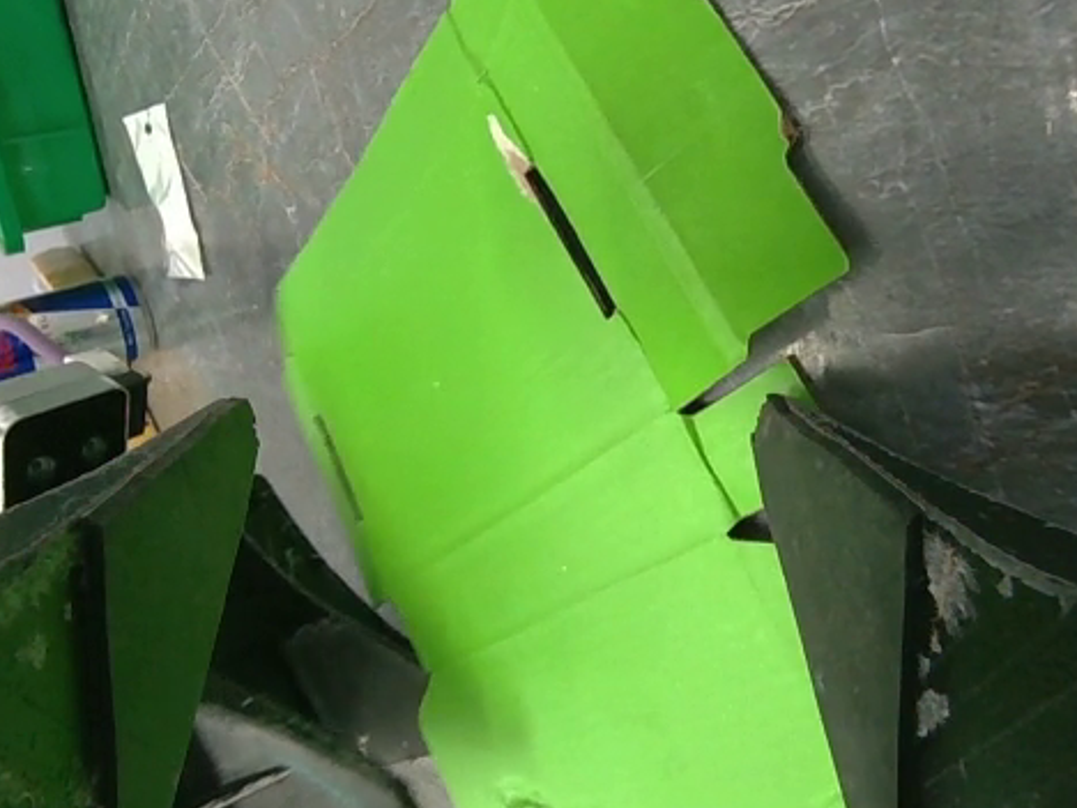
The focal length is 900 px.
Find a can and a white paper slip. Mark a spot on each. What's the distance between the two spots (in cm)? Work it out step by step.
Can: pixel (97, 314), depth ~ 51.0 cm
White paper slip: pixel (148, 130), depth ~ 40.6 cm
Difference across the image ~ 11.0 cm
Depth difference = 51.0 - 40.6 = 10.4 cm
Total distance = sqrt(difference across the image**2 + depth difference**2) = sqrt(11.0**2 + 10.4**2) = 15.1 cm
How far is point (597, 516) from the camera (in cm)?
19.6
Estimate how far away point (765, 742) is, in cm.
17.3
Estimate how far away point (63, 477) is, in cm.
28.0
